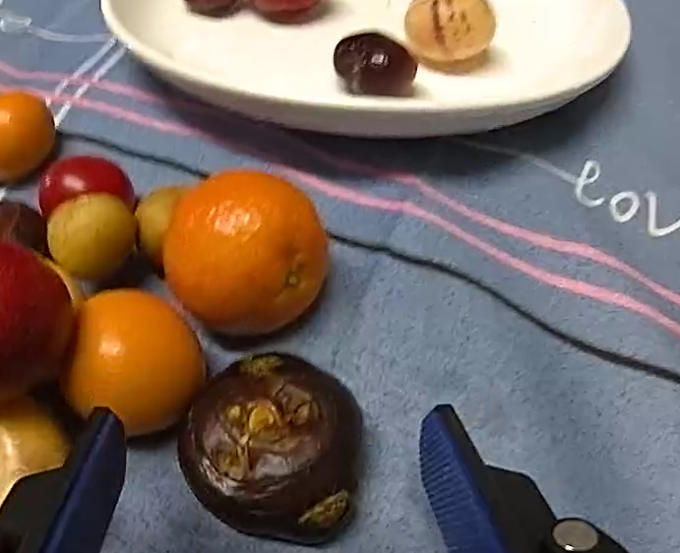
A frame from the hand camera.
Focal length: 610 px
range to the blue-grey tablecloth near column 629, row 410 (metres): 0.155
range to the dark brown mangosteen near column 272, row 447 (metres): 0.129
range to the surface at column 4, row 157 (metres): 0.201
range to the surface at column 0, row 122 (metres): 0.198
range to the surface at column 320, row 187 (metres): 0.212
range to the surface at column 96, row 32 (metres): 0.280
